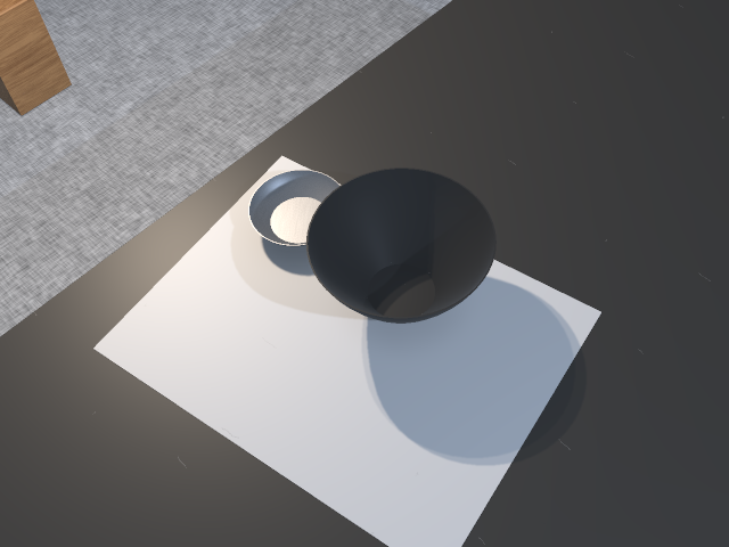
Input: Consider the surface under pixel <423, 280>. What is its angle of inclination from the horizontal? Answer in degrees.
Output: Around 1 deg
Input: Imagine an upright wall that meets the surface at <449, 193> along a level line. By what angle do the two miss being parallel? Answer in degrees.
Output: Around 24 deg
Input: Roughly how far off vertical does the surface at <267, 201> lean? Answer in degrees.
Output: Around 44 deg
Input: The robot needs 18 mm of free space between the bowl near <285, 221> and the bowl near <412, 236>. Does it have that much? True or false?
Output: True
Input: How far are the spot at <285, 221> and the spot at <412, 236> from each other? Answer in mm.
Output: Around 157 mm
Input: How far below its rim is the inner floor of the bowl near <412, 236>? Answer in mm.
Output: Around 94 mm
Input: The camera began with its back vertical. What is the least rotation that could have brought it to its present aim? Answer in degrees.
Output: Around 55 deg
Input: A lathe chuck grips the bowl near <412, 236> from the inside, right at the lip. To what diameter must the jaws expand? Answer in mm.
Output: Around 184 mm
